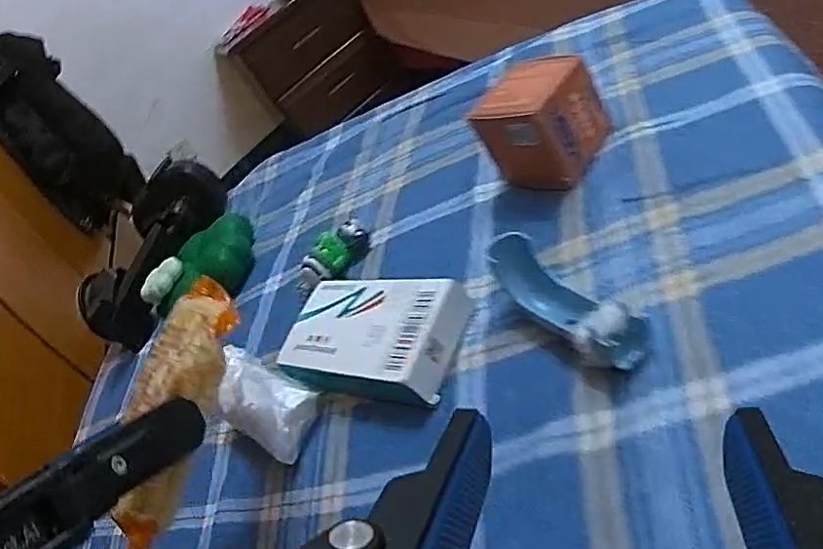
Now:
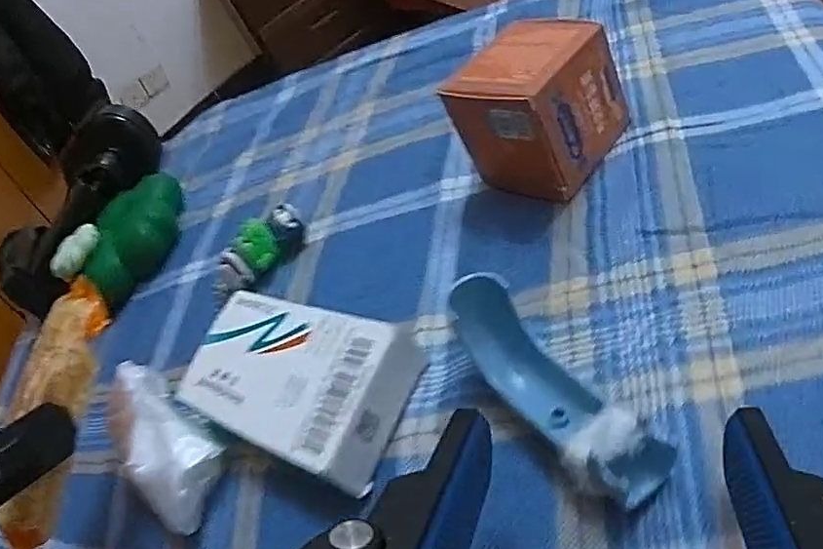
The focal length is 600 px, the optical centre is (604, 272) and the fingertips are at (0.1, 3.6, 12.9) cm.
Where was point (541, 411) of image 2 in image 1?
[558, 320]
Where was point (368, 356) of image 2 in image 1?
[432, 301]
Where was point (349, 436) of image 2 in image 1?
[421, 357]
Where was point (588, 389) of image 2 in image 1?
[591, 301]
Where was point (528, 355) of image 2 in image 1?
[549, 287]
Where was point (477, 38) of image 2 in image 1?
[490, 80]
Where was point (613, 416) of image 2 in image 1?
[607, 309]
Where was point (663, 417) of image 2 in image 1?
[643, 312]
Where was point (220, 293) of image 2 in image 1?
[304, 289]
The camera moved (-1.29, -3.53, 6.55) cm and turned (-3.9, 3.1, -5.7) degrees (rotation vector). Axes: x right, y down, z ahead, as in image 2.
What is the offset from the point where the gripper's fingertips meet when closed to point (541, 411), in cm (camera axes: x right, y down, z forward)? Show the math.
In image 1: (558, 320)
Lens distortion: small
With the camera's turn undone = (558, 320) rotated by (3.9, -3.1, 5.7) degrees = (523, 273)
Disparity in y = 273 − 411 = -138 px
Pixels from centre = 273 − 272 = 1 px
Depth = (focal length × move down − pixels from centre × move ahead) ÷ disparity = (600 × (-3.53) − 1 × 6.55) ÷ (-138) = (-2118 − 6.55) ÷ (-138) = -2124.55 ÷ (-138) = 15.4 cm
Right of the camera = (x − centre x) × depth ÷ focal length = (541 − 604) × 15.4 ÷ 600 = -1.6 cm
Down from the camera = (y − centre y) × depth ÷ focal length = (411 − 272) × 15.4 ÷ 600 = 3.6 cm
From the fingertips = (right, down, depth) − fingertips = (-1.6, 3.6, 15.4) − (0.1, 3.6, 12.9) = (-1.7, 0.0, 2.5) cm
Between the fingers? no
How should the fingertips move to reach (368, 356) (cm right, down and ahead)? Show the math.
In image 1: (432, 301)
Lens distortion: small
With the camera's turn undone = (432, 301) rotated by (3.9, -3.1, 5.7) degrees = (396, 241)
Disparity in y = 241 − 356 = -115 px
Pixels from centre = 241 − 272 = -31 px
Depth = (focal length × move down − pixels from centre × move ahead) ÷ disparity = (600 × (-3.53) − (-31) × 6.55) ÷ (-115) = (-2118 − (-203.05)) ÷ (-115) = -1914.95 ÷ (-115) = 16.7 cm
Right of the camera ≈ -7.0 cm
Down from the camera ≈ 2.5 cm
From the fingertips = (right, down, depth) − fingertips = (-7.0, 2.5, 16.7) − (0.1, 3.6, 12.9) = (-7.1, -1.1, 3.8) cm
Between the fingers? no
